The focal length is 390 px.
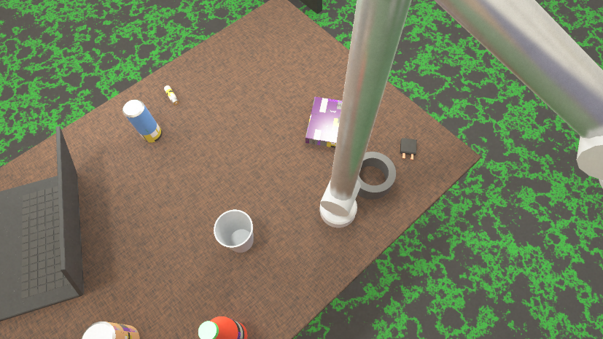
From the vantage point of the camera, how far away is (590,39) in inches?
79.44

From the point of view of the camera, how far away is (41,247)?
93.5 cm

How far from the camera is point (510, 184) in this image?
1679 mm

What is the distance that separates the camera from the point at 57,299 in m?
0.882

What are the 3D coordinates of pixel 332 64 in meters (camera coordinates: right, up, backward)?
(0.094, 0.318, -1.165)

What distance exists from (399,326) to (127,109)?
3.906ft

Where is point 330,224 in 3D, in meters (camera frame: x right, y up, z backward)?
(0.071, -0.132, -0.931)

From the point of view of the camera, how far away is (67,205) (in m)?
0.830

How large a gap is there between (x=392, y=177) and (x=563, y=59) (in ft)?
2.051

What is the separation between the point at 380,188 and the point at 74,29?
6.771ft

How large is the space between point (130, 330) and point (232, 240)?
280mm

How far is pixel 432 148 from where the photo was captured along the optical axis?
1.032m

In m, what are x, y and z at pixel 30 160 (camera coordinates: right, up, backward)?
(-0.730, 0.026, -1.053)

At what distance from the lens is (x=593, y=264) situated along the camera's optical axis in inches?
59.96

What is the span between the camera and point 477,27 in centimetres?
33.2

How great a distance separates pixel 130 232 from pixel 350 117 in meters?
0.684

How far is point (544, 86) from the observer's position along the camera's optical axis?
35.2 centimetres
